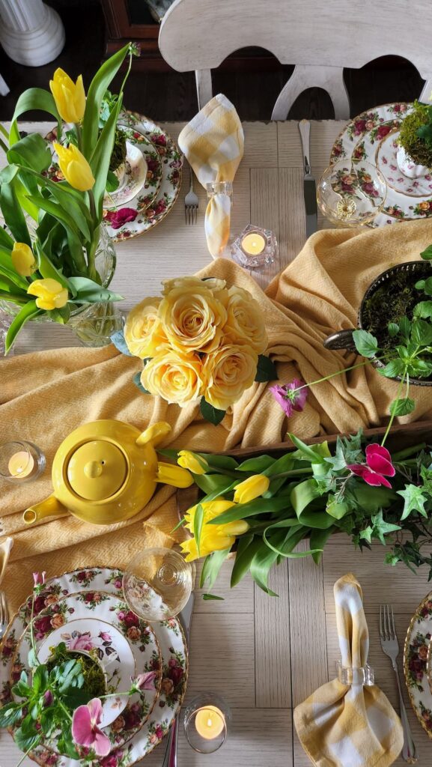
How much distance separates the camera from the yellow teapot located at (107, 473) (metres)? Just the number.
1.19

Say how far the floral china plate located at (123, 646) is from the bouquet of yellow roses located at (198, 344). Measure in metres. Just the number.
0.47

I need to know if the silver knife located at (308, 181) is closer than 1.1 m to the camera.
No.

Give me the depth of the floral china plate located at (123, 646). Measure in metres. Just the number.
1.23

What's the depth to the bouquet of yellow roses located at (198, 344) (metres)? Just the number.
1.04

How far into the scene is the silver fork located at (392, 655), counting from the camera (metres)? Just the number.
1.23

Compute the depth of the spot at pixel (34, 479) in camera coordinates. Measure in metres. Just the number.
1.31

